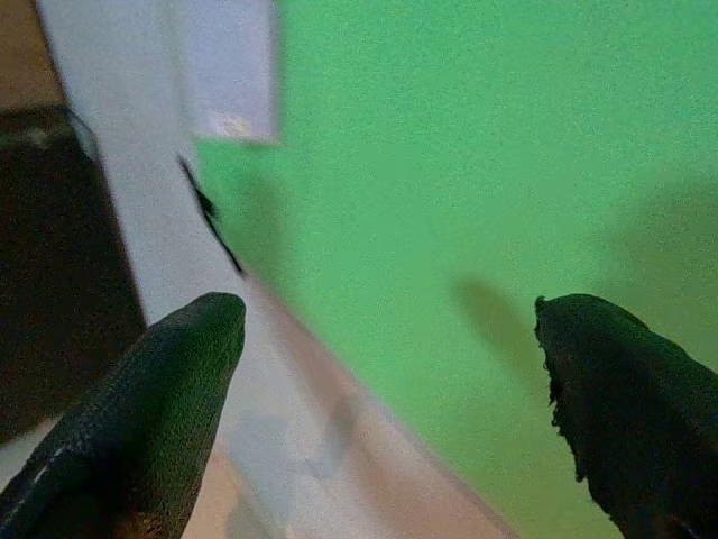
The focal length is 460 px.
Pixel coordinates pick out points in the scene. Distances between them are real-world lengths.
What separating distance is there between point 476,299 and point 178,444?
14.5 centimetres

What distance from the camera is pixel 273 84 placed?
9.76 inches

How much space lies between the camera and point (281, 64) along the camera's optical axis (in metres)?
0.24

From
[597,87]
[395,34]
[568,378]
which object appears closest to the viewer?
[568,378]

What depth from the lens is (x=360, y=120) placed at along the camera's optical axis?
0.21 metres

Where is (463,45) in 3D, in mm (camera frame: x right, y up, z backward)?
(36, 75, -156)

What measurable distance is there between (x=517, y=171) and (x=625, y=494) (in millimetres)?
109

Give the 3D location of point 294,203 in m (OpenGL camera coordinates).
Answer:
(-0.040, 0.037, -0.281)

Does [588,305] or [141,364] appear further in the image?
[588,305]

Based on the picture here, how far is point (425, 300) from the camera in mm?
216

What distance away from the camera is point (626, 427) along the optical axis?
0.234 feet

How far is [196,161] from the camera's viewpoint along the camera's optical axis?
37.6 centimetres

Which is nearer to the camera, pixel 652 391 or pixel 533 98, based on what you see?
pixel 652 391

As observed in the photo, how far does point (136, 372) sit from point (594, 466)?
0.08m

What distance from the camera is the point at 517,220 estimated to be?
0.16 meters

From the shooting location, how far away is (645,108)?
0.397 feet

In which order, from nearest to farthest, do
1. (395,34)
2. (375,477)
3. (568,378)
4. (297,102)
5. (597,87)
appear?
(568,378) → (597,87) → (395,34) → (297,102) → (375,477)

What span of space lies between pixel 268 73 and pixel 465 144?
0.431 feet

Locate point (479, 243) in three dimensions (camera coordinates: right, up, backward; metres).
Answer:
(0.047, 0.008, -0.179)

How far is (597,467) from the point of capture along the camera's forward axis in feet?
0.26

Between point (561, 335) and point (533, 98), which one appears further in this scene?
point (533, 98)

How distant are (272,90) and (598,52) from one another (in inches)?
6.83

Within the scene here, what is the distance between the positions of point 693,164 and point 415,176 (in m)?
0.10
